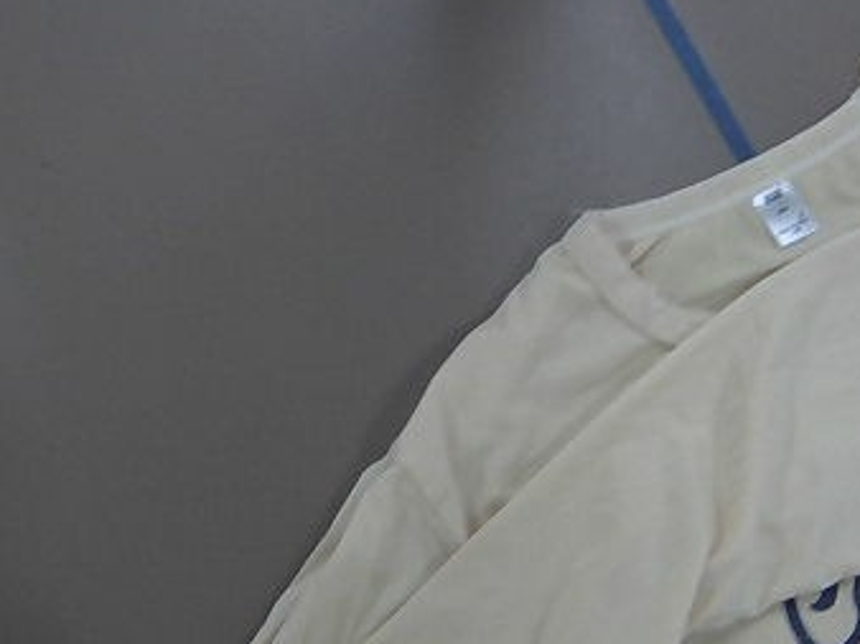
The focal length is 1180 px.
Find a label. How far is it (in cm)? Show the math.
Position in the image: (779, 204)
Endpoints: (768, 186), (802, 240)
Size in pixels = sqrt((802 - 768)^2 + (240 - 186)^2) = 64 px
Actual size ≈ 2.8 cm
Distance from the camera = focal length * actual size / size in pixels = 1180 * 2.8 / 64 = 51.6 cm
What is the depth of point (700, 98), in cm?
52.5
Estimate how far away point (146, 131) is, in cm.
50.1
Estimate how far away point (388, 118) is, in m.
0.511
